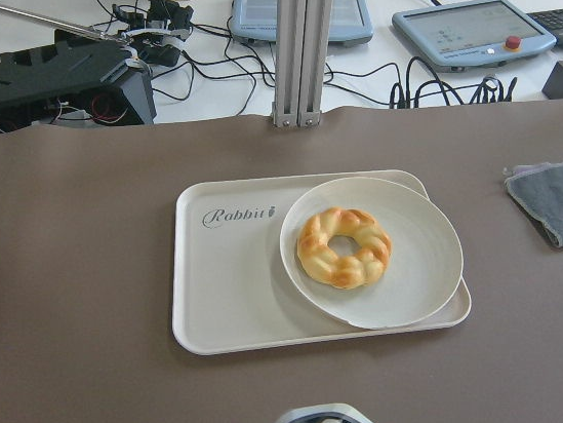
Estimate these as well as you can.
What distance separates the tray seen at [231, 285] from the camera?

Approx. 508 mm.

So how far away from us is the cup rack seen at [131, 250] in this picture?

Not visible.

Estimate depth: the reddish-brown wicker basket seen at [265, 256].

Not in frame.

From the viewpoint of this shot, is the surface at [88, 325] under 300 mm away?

No.

